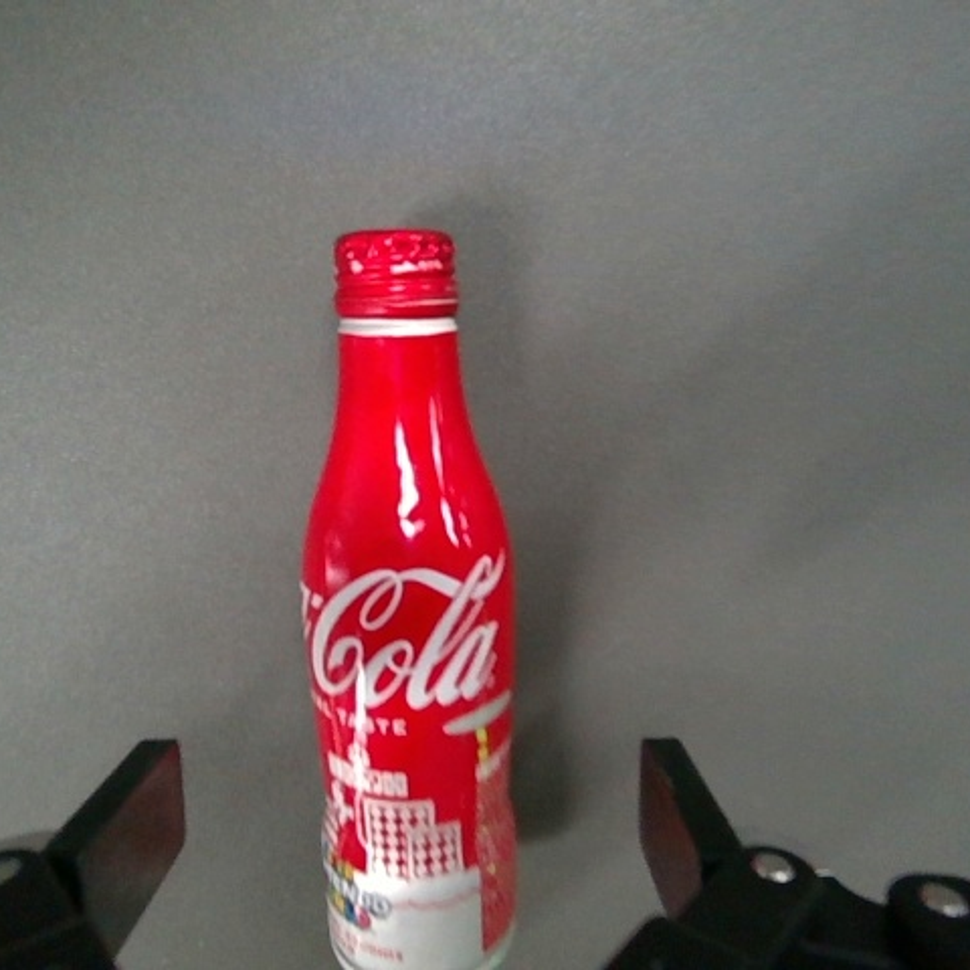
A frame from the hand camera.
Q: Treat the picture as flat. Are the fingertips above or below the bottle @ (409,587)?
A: below
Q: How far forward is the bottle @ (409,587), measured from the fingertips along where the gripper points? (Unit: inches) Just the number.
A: 0.4
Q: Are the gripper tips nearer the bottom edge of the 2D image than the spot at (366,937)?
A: no
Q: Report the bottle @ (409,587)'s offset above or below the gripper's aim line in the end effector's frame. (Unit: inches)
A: up by 1.2
